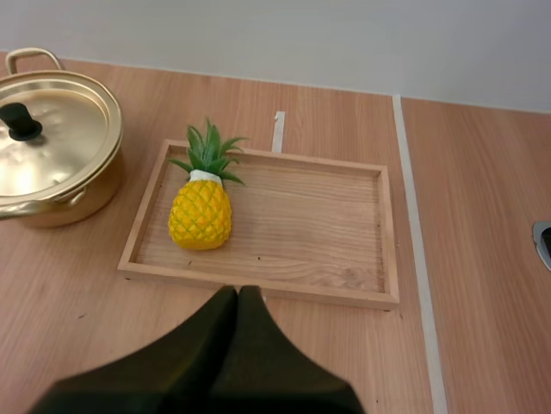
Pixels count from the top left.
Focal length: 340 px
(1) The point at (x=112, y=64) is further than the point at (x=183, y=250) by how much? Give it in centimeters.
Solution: 14.4
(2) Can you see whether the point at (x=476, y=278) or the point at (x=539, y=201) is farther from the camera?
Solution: point at (x=539, y=201)
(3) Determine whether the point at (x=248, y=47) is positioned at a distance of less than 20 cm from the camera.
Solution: Nope
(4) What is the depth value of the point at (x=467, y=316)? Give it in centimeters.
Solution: 32.4
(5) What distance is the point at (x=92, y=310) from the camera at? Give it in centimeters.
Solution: 30.3
